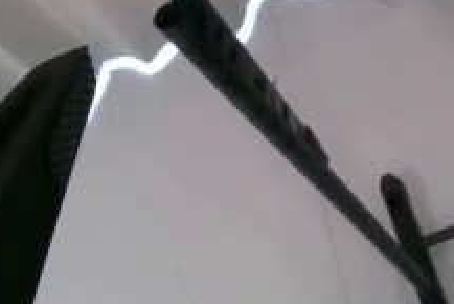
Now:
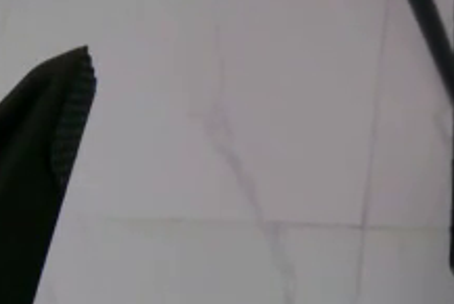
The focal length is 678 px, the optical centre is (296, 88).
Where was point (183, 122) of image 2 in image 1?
out of view
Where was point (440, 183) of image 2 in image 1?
out of view
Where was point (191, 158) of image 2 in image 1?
out of view
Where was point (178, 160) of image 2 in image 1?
out of view
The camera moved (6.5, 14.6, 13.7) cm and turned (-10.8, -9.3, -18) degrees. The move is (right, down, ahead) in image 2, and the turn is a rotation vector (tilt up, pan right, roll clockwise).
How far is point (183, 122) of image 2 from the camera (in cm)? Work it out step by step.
Match in image 1: out of view, so can't triangulate
Depth by eye ≈ 107.7 cm
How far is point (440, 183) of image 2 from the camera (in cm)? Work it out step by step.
Match in image 1: out of view, so can't triangulate
Depth by eye ≈ 88.0 cm
